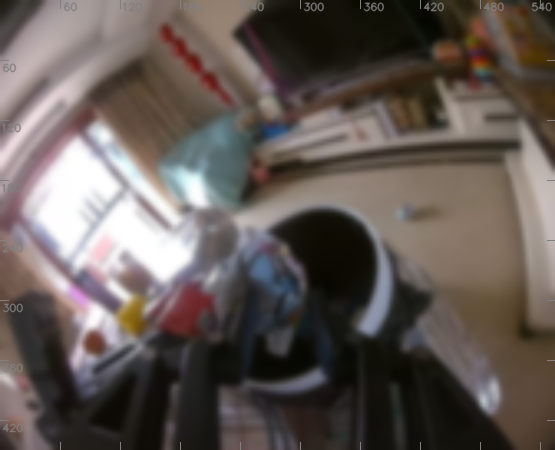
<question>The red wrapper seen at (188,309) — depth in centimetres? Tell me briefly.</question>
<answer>About 16.7 cm from the camera.</answer>
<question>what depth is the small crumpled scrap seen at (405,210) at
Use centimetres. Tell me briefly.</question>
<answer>It's roughly 77.4 cm from the lens.</answer>
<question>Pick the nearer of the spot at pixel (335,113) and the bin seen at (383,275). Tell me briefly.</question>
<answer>The bin seen at (383,275), it seems.</answer>
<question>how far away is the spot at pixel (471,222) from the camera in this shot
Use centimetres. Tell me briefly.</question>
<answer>56.9 cm.</answer>
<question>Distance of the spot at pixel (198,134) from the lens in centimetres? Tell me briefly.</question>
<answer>Roughly 205.5 cm from the viewpoint.</answer>
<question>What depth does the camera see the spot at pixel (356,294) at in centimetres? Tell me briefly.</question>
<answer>26.4 cm.</answer>
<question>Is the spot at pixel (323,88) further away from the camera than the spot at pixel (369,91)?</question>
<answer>Yes</answer>
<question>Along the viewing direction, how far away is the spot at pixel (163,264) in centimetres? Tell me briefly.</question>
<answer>About 48.8 cm from the camera.</answer>
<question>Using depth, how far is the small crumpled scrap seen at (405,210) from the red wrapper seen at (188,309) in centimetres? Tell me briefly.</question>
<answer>Approximately 83.9 cm.</answer>
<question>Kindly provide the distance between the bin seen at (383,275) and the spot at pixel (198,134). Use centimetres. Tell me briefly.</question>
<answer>Straight line: 230.6 cm.</answer>
